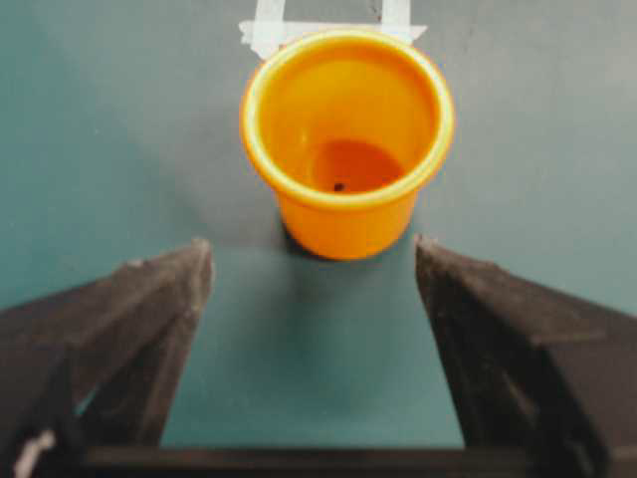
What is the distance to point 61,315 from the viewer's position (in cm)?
9.3

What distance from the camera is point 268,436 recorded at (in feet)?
0.619

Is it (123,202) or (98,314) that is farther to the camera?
(123,202)

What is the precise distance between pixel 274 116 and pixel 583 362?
0.414 feet

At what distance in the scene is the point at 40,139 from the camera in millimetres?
243

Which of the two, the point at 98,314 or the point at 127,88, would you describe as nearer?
the point at 98,314

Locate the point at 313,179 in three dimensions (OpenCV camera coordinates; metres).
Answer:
(0.002, -0.019, 0.221)

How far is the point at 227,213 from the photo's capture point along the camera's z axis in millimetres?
223

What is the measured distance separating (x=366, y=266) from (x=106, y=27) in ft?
0.510

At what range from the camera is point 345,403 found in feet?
0.629

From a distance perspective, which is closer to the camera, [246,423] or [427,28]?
[246,423]

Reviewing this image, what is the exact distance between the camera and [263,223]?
22.1 cm

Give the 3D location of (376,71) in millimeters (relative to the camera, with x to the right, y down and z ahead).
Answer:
(21, -49, 190)

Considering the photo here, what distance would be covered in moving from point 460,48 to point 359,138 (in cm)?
7.0

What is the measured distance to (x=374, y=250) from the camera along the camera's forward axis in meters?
0.208

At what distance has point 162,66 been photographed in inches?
10.12

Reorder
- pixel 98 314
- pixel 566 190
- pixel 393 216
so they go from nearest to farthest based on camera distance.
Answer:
1. pixel 98 314
2. pixel 393 216
3. pixel 566 190

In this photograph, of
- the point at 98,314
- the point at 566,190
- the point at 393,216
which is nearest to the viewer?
the point at 98,314

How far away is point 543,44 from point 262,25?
0.115m

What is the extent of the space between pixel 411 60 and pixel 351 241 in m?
0.055

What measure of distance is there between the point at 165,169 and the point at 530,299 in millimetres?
162

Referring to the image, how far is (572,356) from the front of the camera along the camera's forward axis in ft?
0.262

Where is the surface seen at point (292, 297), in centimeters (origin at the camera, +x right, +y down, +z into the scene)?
(-0.5, 2.1, 20.8)
